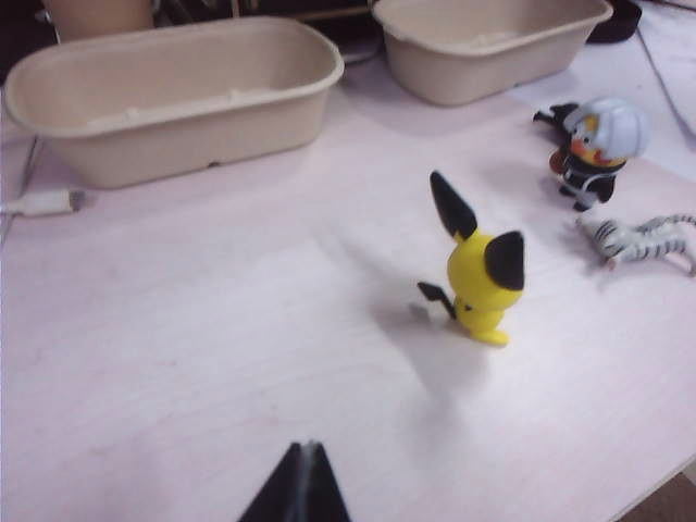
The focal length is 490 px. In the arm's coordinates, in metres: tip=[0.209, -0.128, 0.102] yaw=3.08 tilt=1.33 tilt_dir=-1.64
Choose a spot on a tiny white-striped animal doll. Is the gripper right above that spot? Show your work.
Tiny white-striped animal doll: pixel (658, 238)
Spot straight below the gripper: below the image
Offset right in the image ≈ 0.162 m
Offset up in the image ≈ 0.151 m
Image right, in the arm's axes = (cos(yaw), sin(yaw)) = (cos(3.08), sin(3.08)) = (-0.998, 0.062)
Image up, in the arm's axes = (-sin(yaw), cos(yaw)) = (-0.062, -0.998)
Move = offset right * image right + offset up * image up = 0.162 * (-0.998, 0.062) + 0.151 * (-0.062, -0.998) = (-0.171, -0.141) m
Goal = tip + move = (0.209, -0.128) + (-0.171, -0.141) = (0.038, -0.269) m
Length of the move = sqrt((-0.171)^2 + (-0.141)^2) = 0.222 m
Lined up (within 0.02 m)? 0.222 >= 0.02, so no
